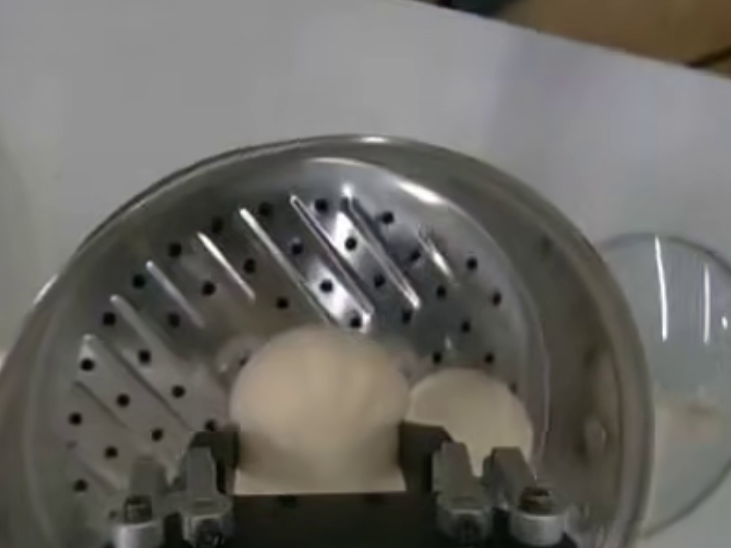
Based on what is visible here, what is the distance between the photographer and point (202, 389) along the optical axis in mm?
301

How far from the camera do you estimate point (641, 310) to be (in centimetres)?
54.2

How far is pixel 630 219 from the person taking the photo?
527mm

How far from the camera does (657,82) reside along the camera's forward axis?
513 mm

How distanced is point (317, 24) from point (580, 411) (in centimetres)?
30.5

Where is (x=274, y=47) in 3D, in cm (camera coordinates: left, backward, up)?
(6.4, -42.7, 15.7)

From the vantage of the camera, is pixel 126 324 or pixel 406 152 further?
pixel 126 324

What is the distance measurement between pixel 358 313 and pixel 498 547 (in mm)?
184

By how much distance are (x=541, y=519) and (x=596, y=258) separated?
0.149 meters

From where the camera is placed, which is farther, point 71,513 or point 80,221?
point 80,221

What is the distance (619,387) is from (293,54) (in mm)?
299

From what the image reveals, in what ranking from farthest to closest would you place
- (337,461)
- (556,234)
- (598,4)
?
(598,4) → (556,234) → (337,461)

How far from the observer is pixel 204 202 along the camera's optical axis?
0.939ft

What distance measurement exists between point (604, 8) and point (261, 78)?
1.044m

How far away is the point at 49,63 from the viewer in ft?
1.264

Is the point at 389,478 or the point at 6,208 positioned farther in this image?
the point at 6,208

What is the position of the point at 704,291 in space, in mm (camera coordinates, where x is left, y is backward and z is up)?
(-289, -552, -16)

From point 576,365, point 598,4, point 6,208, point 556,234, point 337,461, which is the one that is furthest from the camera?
point 598,4

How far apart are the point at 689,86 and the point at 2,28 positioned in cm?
51.0

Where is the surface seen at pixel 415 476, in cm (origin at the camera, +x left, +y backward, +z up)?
(-1.8, -22.4, -7.5)

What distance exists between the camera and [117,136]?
1.329 ft

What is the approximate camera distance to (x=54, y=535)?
0.272m

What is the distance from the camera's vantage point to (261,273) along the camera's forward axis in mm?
301
